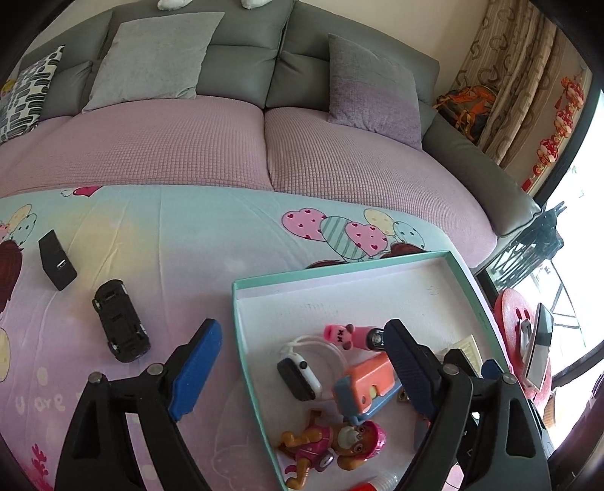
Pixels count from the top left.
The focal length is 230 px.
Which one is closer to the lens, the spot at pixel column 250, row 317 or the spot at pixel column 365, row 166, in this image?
the spot at pixel column 250, row 317
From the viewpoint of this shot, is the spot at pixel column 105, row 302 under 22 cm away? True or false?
true
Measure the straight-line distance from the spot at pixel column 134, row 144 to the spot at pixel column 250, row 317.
about 39.6 cm
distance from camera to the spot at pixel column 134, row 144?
about 31.1 cm
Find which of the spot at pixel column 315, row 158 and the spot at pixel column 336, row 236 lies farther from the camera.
the spot at pixel column 315, row 158
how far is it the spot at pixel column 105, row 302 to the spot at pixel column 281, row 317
about 15.9 cm
